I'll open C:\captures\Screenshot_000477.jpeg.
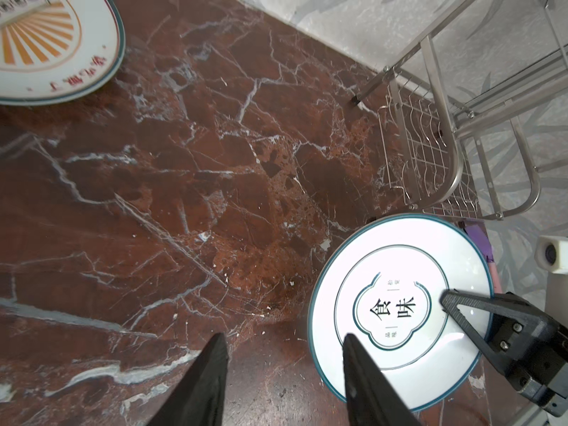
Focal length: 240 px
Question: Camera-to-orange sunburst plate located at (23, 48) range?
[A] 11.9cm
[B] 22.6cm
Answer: B

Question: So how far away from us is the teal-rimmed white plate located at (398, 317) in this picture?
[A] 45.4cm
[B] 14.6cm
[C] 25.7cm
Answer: C

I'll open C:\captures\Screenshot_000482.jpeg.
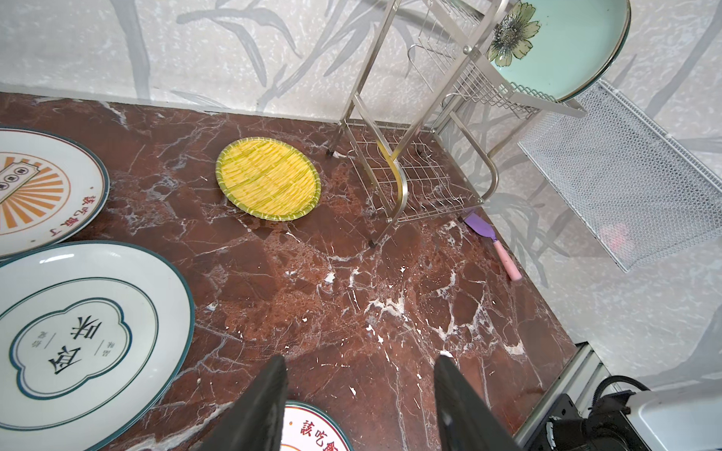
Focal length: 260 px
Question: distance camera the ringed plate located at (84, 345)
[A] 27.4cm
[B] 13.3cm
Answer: A

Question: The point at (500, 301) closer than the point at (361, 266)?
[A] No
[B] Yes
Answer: A

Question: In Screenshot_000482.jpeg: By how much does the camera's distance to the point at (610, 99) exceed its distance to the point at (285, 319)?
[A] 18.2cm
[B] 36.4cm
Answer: A

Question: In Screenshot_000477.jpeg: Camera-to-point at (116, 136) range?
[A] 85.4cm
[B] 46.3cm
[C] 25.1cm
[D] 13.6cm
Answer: C

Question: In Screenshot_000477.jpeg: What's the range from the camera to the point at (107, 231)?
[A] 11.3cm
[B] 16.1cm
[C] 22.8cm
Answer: C

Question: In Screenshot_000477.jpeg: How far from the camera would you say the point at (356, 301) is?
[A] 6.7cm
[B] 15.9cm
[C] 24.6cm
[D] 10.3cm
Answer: C

